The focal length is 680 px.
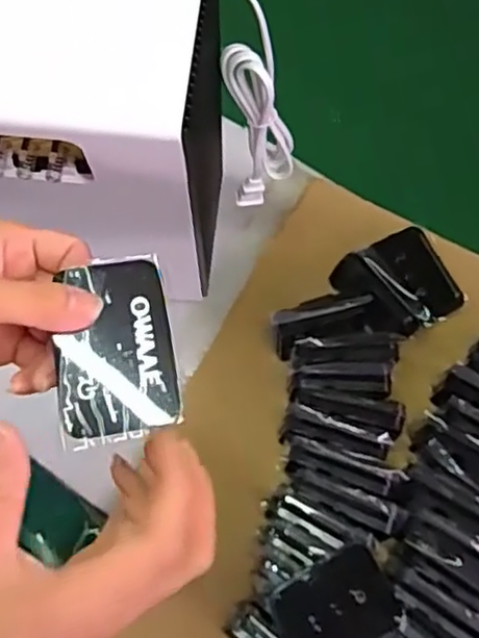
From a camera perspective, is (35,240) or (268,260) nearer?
(35,240)

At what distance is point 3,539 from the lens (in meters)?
0.316

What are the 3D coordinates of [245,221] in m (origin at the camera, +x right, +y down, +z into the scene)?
(0.005, -0.107, 0.708)

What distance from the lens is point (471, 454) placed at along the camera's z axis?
0.588 m

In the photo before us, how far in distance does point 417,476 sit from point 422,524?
3.3 centimetres

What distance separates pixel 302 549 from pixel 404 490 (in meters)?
0.091

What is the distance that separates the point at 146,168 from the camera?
0.395m

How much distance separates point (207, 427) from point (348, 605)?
0.608ft

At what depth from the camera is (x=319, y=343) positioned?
1.988ft

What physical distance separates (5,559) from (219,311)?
15.64 inches

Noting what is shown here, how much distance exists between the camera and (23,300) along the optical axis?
32.8 centimetres

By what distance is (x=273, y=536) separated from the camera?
0.586m

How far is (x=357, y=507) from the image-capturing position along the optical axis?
1.903ft

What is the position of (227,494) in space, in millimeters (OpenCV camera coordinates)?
(-13, 144, 646)

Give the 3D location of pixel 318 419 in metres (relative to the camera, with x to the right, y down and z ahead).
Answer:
(0.062, 0.075, 0.595)

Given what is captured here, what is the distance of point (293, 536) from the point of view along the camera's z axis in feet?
1.906

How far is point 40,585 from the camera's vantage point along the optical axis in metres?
0.312

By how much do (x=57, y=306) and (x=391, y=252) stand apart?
1.371 ft

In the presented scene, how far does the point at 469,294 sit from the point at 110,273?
1.363ft
